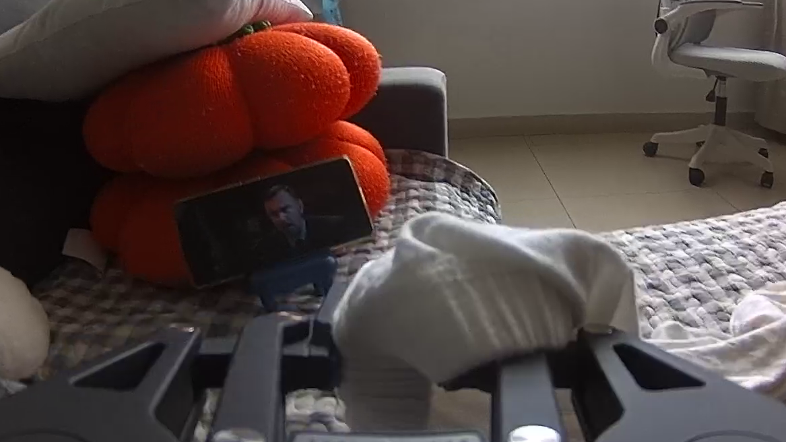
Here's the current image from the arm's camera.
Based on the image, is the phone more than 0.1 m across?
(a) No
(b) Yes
(a)
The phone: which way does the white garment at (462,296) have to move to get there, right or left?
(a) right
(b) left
(b)
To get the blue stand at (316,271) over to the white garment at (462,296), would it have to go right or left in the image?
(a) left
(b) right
(b)
